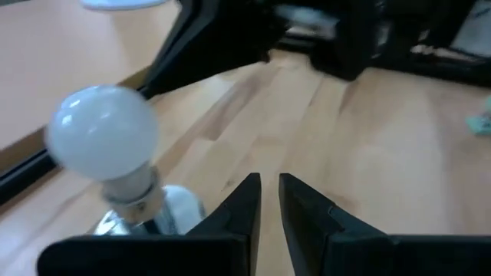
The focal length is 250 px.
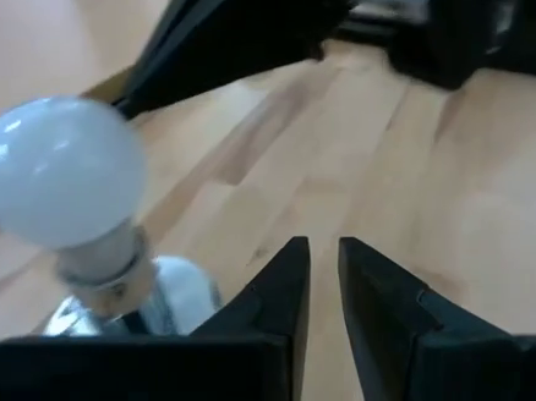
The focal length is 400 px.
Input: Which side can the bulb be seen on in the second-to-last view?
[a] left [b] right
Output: [a] left
